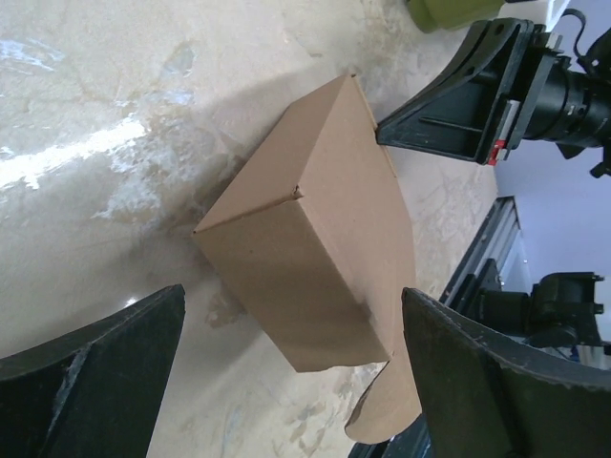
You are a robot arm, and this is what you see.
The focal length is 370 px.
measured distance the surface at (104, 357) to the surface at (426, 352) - 9.0cm
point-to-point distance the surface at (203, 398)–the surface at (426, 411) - 14.9cm
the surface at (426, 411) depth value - 11.7cm
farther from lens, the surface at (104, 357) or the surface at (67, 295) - the surface at (67, 295)
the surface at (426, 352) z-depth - 11.6cm
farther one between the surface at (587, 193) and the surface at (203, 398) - the surface at (587, 193)
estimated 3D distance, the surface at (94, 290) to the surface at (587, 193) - 76.3cm
